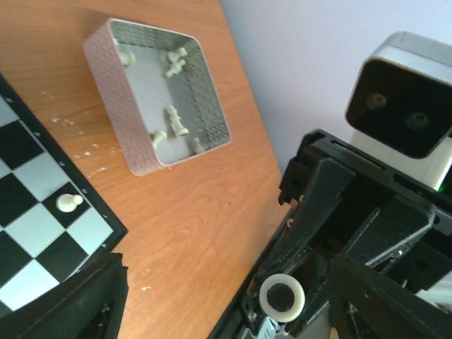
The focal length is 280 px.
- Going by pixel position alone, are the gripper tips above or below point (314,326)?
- In the picture, the gripper tips are above point (314,326).
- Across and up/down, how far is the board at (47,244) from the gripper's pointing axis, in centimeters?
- Aligning the claw with the board at (47,244) in the gripper frame takes 14.6 centimeters left and 7.6 centimeters down.
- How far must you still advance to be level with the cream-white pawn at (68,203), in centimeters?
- Close to 12.9 centimeters.
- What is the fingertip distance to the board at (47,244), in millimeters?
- Something like 195 millimeters.
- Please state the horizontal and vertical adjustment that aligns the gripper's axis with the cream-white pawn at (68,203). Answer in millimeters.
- The gripper should go 137 millimeters left and 53 millimeters down.
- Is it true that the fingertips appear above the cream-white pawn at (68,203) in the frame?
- No.
